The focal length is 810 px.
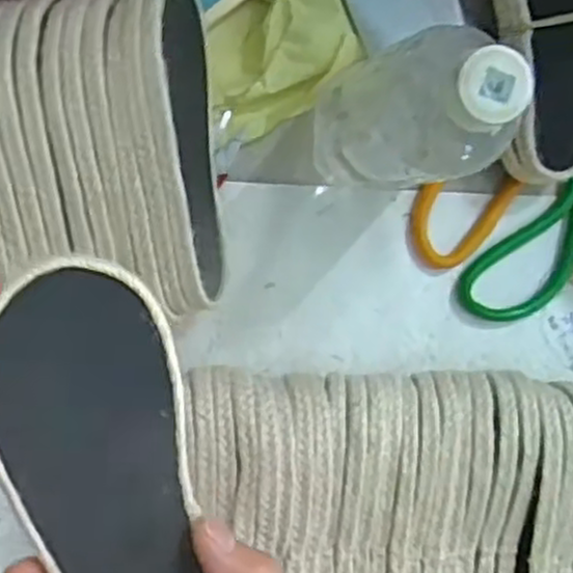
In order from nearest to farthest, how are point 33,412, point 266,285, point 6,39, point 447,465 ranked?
point 33,412, point 6,39, point 447,465, point 266,285

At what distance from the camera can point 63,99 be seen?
0.384m

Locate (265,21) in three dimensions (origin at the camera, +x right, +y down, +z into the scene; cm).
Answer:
(-1.2, -14.7, 45.1)

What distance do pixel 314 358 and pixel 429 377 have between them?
7.3cm

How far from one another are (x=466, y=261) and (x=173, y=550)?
0.907 ft

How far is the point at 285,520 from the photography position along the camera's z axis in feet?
1.380

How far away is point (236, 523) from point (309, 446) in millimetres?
56

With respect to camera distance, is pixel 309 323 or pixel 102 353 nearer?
pixel 102 353

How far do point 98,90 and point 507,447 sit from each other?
27.9 centimetres

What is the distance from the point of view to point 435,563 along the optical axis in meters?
0.449

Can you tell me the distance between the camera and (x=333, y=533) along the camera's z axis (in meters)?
0.434

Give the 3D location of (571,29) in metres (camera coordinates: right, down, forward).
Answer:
(0.162, -0.147, 0.477)

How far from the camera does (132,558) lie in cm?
29.1

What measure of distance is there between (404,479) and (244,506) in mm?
86

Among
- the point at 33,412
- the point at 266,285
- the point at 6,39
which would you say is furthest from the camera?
the point at 266,285

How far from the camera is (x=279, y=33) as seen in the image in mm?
450

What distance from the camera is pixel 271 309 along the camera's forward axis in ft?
1.597

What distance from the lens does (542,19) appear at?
46.1 centimetres

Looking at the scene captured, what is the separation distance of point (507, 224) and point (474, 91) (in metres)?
0.203

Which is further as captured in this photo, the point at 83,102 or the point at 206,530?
the point at 83,102

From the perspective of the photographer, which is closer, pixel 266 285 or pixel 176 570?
pixel 176 570

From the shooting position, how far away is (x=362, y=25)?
45.5cm

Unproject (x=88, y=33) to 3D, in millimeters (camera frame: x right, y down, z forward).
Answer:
(-94, -121, 382)
